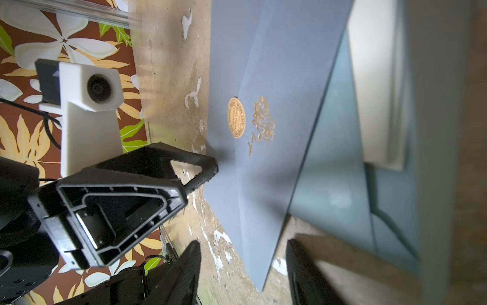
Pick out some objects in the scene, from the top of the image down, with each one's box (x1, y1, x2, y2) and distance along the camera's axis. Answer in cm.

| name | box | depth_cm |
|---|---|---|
| white rectangular object | [348, 0, 408, 170] | 5.2 |
| blue-gray paper envelope | [204, 0, 352, 291] | 8.5 |
| light blue paper | [289, 34, 376, 254] | 7.3 |

